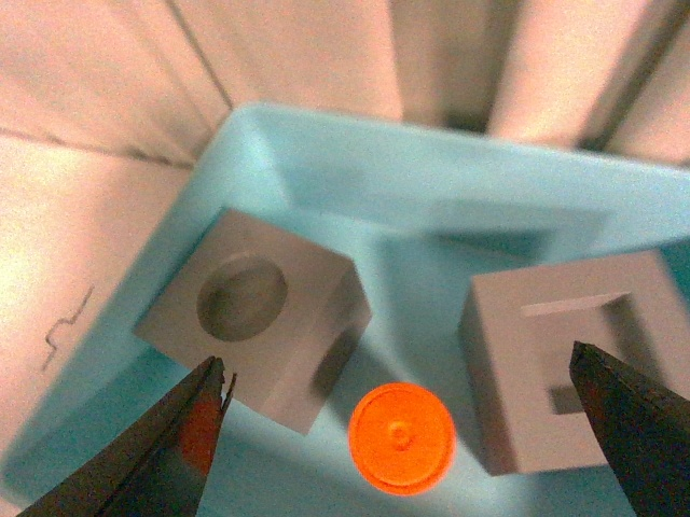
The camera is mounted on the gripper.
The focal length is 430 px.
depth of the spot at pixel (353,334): 27 cm
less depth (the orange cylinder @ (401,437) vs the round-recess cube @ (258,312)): the orange cylinder
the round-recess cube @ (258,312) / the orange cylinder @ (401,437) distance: 10 cm
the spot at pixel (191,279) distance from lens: 24 cm
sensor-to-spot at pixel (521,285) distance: 21 cm
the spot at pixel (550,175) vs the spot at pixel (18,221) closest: the spot at pixel (550,175)
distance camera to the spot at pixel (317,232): 33 cm
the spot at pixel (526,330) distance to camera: 20 cm
